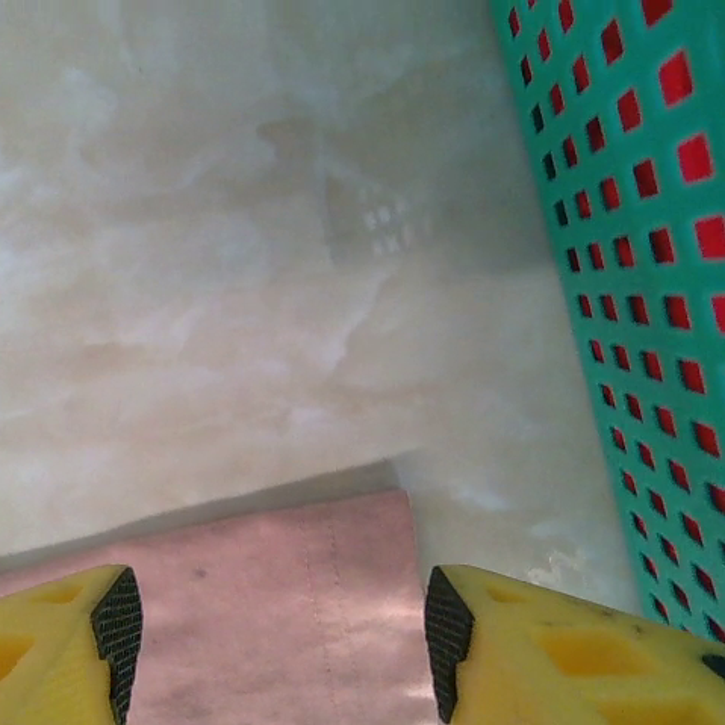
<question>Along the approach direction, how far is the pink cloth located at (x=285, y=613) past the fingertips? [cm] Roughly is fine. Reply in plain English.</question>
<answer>The along-axis distance from the fingertips to the pink cloth located at (x=285, y=613) works out to 4 cm.</answer>
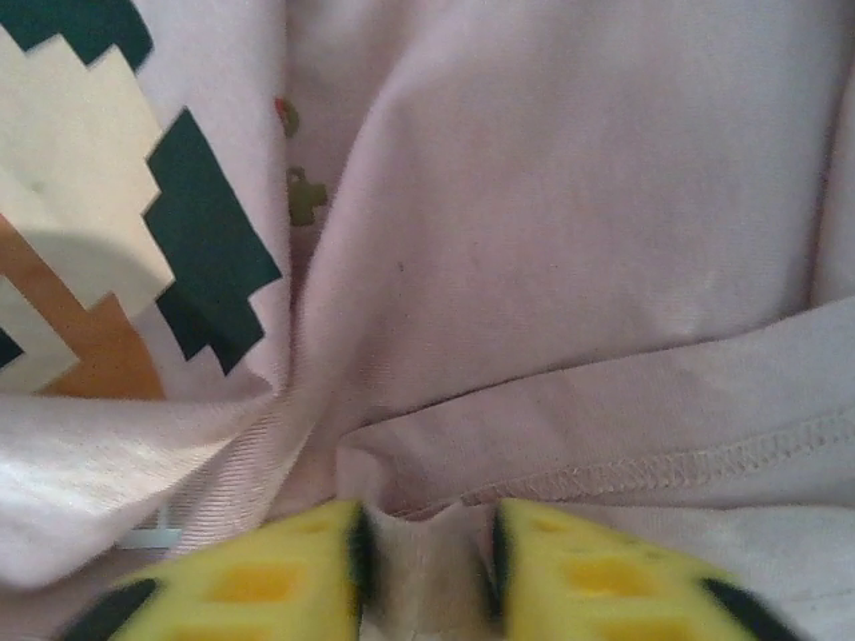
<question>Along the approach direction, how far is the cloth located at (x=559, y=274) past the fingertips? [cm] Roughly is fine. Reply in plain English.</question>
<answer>The along-axis distance from the fingertips to the cloth located at (x=559, y=274) works out to 2 cm.</answer>
